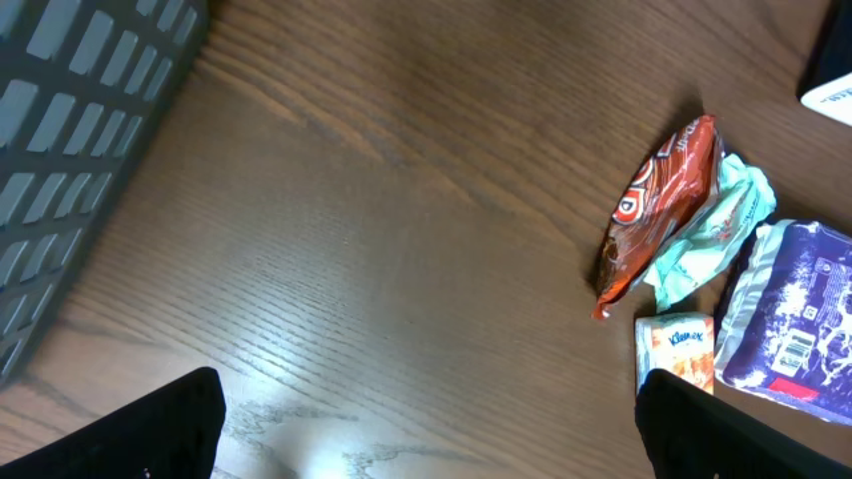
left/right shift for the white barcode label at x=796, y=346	right: 10.2 inches
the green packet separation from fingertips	11.1 inches
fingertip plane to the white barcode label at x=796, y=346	6.6 inches
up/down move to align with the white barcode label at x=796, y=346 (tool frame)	down: 5.0 inches
